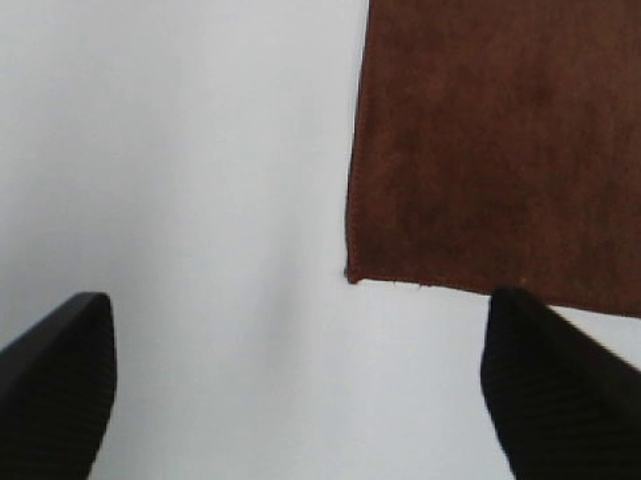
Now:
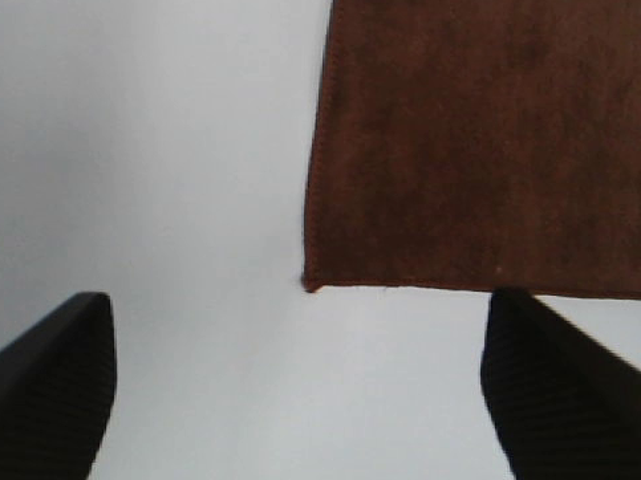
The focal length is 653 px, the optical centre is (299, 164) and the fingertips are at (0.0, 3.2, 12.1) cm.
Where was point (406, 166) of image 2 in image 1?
[433, 182]
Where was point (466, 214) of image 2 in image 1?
[489, 227]
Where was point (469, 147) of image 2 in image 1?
[488, 170]
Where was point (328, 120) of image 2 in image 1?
[364, 138]
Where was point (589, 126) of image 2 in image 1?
[599, 159]
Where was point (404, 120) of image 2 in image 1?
[429, 143]
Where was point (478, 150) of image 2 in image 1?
[497, 173]
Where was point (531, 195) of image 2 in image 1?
[549, 216]
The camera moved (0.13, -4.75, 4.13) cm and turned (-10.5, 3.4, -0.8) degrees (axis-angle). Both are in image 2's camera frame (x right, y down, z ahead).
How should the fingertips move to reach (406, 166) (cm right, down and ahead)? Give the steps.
Same point in image 1: (433, 182)
Lens distortion: small
With the camera's turn undone = (433, 182) rotated by (10.5, -3.4, 0.8) degrees = (395, 64)
Disparity in y = 64 - 166 = -102 px
Pixels from centre = 64 - 164 = -100 px
Depth = (focal length * move down - pixels from centre * move ahead) / disparity = (653 * (-4.75) - (-100) * 4.13) / (-102) = (-3101.75 - (-413)) / (-102) = -2688.75 / (-102) = 26.4 cm
Right of the camera = (x - centre x) * depth / focal length = (406 - 299) * 26.4 / 653 = 4.3 cm
Down from the camera = (y - centre y) * depth / focal length = (166 - 164) * 26.4 / 653 = 0.1 cm
Offset = (right, down, depth) - fingertips = (4.3, 0.1, 26.4) - (0.0, 3.2, 12.1) = (4.3, -3.1, 14.3) cm
If I closed now, would that point be between the fingertips? no
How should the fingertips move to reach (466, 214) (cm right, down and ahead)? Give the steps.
Same point in image 1: (489, 227)
Lens distortion: small
With the camera's turn undone = (489, 227) rotated by (10.5, -3.4, 0.8) degrees = (447, 109)
Disparity in y = 109 - 214 = -105 px
Pixels from centre = 109 - 164 = -55 px
Depth = (focal length * move down - pixels from centre * move ahead) / disparity = (653 * (-4.75) - (-55) * 4.13) / (-105) = (-3101.75 - (-227.15)) / (-105) = -2874.6 / (-105) = 27.4 cm
Right of the camera = (x - centre x) * depth / focal length = (466 - 299) * 27.4 / 653 = 7.0 cm
Down from the camera = (y - centre y) * depth / focal length = (214 - 164) * 27.4 / 653 = 2.1 cm
Offset = (right, down, depth) - fingertips = (7.0, 2.1, 27.4) - (0.0, 3.2, 12.1) = (7.0, -1.1, 15.3) cm
If I closed now, would that point be between the fingertips? no
